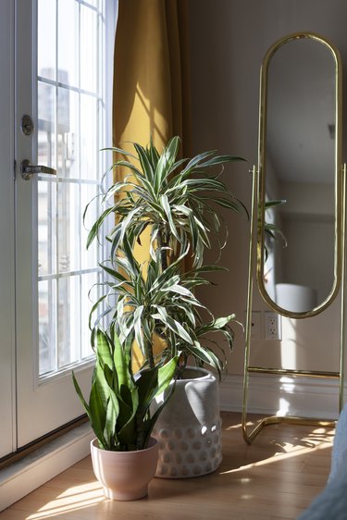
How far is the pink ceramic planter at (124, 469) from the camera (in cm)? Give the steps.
Edges: (91, 458), (158, 458)
Physical size: about 20.8 cm
Size in the image = 158 - 91 = 67 px
Focal length: about 740 px
Depth = focal length * physical size / size in the image = 740 * 20.8 / 67 = 229.7 cm
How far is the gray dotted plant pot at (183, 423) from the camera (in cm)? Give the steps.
Edges: (185, 368), (192, 478)
Physical size: about 37.0 cm
Size in the image = sqrt((192 - 185)^2 + (478 - 368)^2) = 110 px
Depth = focal length * physical size / size in the image = 740 * 37.0 / 110 = 248.9 cm
